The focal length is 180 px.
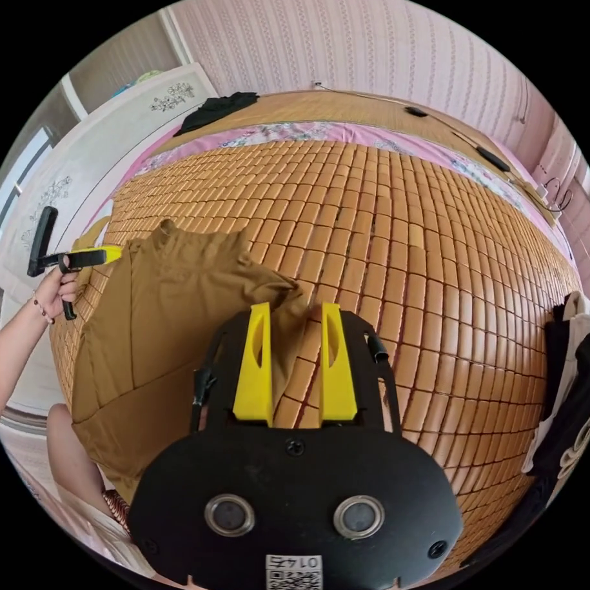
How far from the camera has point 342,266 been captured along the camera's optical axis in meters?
0.207

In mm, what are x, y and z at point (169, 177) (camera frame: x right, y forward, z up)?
(-384, 411, 365)

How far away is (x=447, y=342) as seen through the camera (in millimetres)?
153

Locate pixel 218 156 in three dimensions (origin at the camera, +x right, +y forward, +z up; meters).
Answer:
(-0.214, 0.401, 0.393)

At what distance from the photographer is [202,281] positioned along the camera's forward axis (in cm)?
23.1

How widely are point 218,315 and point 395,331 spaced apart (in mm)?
204

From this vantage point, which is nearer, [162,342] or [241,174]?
[162,342]

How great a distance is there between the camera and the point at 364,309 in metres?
0.184

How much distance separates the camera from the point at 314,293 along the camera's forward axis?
0.201 metres

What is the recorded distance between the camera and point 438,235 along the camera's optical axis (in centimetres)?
20.6

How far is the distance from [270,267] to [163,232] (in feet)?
0.774

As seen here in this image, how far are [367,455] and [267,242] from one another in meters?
0.241

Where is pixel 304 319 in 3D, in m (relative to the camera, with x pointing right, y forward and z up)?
(0.010, 0.191, -0.026)

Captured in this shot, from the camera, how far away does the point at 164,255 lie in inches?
10.36

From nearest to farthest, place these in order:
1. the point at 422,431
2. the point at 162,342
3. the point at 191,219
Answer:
the point at 422,431 < the point at 162,342 < the point at 191,219

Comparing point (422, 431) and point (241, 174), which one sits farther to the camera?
point (241, 174)

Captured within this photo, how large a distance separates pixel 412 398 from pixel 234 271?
0.833 feet

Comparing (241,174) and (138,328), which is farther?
(241,174)

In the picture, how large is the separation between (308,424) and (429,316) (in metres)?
0.172

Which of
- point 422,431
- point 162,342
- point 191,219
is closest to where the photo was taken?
point 422,431

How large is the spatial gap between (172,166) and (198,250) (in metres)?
0.508

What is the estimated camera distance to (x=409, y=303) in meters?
0.178

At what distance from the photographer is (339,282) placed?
0.201m
